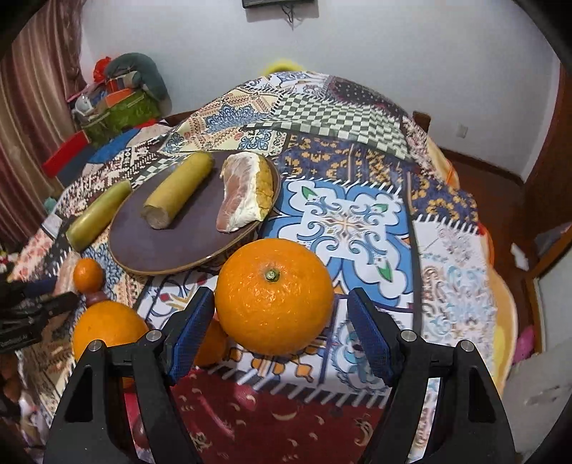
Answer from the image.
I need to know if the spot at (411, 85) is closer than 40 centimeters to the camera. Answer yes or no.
No
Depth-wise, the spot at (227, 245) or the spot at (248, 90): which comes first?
The spot at (227, 245)
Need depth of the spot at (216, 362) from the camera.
11.4 centimeters
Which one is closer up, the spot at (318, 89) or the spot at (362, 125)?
The spot at (362, 125)
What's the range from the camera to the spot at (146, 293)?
15.5 centimeters
